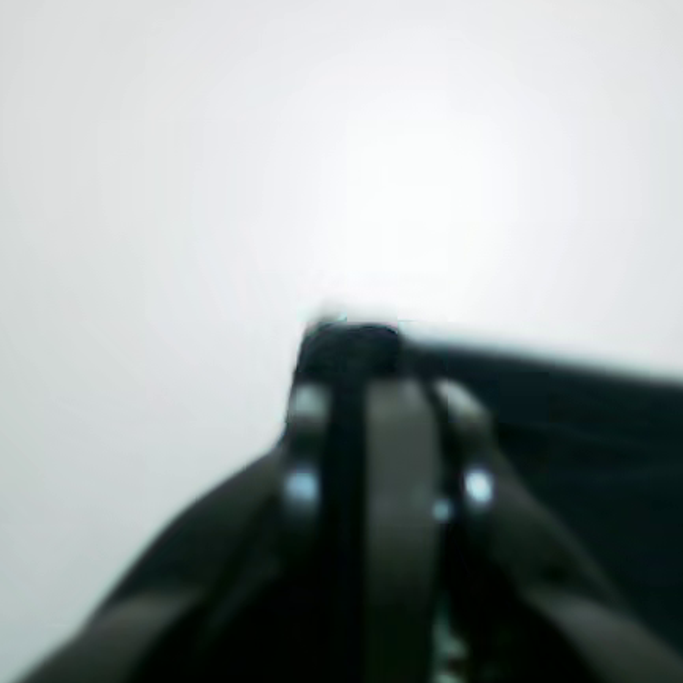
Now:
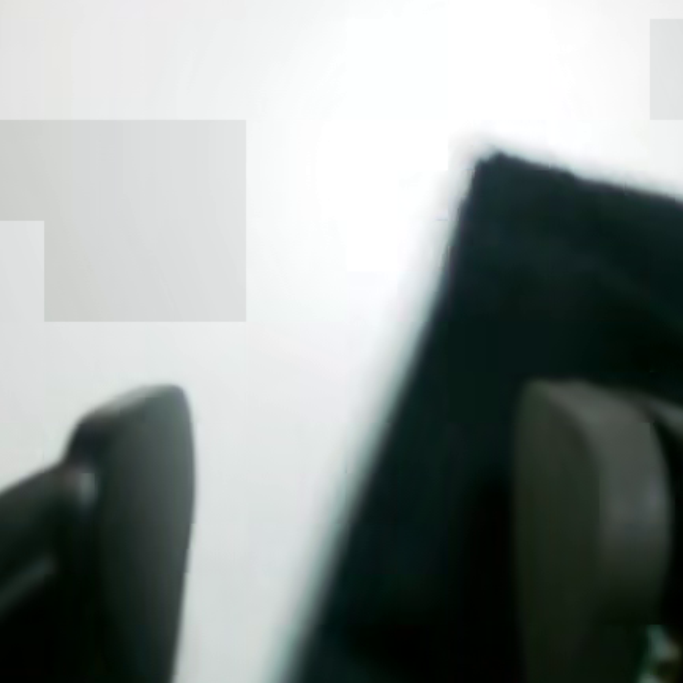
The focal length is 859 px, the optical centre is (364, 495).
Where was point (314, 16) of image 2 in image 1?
[220, 240]
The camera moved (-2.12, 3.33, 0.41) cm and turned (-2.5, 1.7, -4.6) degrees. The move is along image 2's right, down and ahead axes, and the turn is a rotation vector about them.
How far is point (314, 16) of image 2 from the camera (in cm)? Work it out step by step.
Same point in image 1: (220, 240)
Lens distortion: small
With the camera's turn undone = (220, 240) rotated by (2.5, -1.7, 4.6) degrees = (214, 185)
Disparity in y = 185 - 16 = 169 px
Pixels from centre = 185 - 495 = -310 px
Depth = (focal length * move down - pixels from centre * move ahead) / disparity = (859 * 3.33 - (-310) * 0.41) / 169 = (2860.47 - (-127.1)) / 169 = 2987.57 / 169 = 17.7 cm
